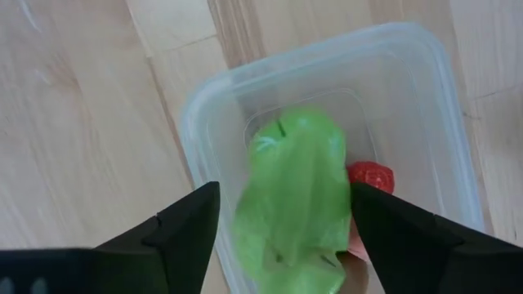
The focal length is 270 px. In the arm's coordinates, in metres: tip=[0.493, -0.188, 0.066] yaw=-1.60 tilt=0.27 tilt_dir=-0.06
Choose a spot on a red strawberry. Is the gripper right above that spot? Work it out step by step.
Red strawberry: at (369, 172)
Where the gripper would land: (288, 195)
Gap right in the image ≈ 0.049 m
Gap up in the image ≈ 0.003 m
Image right, in the arm's axes = (cos(yaw), sin(yaw)) = (cos(-1.60), sin(-1.60)) = (-0.029, -1.000)
Image up, in the arm's axes = (-sin(yaw), cos(yaw)) = (1.000, -0.029)
Move = gap right × image right + gap up × image up = 0.049 × (-0.029, -1.000) + 0.003 × (1.000, -0.029) = (0.002, -0.049) m
Target = tip + move = (0.493, -0.188) + (0.002, -0.049) = (0.495, -0.237) m
Distance to move = √(0.002² + (-0.049)²) = 0.049 m
Lined up (within 0.02 m)? 0.049 ≥ 0.02, so no
